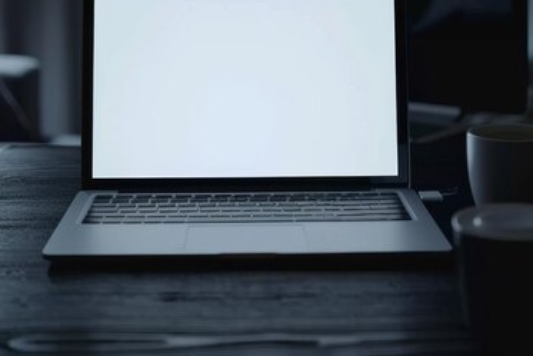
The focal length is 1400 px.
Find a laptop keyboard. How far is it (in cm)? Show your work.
Pixel: (246, 206)
Opposite edges: (89, 209), (400, 206)
Apparent size = sqrt((400 - 89)**2 + (209 - 206)**2) = 311 px
Actual size ~ 28.2 cm
Distance = focal length * actual size / apparent size = 1400 * 28.2 / 311 = 126.9 cm
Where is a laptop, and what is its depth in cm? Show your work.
Pixel: (243, 120)
Opposite edges: (83, 126), (406, 117)
Apparent size = sqrt((406 - 83)**2 + (126 - 117)**2) = 323 px
Actual size ~ 31.1 cm
Distance = focal length * actual size / apparent size = 1400 * 31.1 / 323 = 134.8 cm
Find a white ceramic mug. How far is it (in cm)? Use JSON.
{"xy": [516, 162], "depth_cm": 123.3}
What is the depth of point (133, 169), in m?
1.34
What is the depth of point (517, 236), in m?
0.97
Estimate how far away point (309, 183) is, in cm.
133.5
